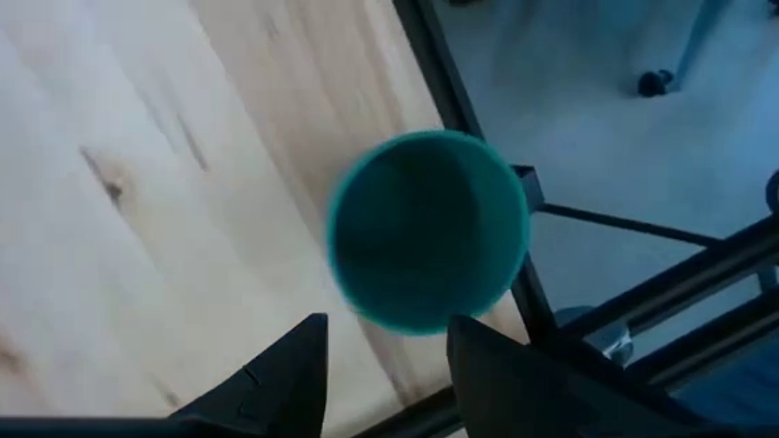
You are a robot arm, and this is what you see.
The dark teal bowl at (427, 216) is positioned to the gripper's right.
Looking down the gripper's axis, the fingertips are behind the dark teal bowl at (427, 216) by 6 in.
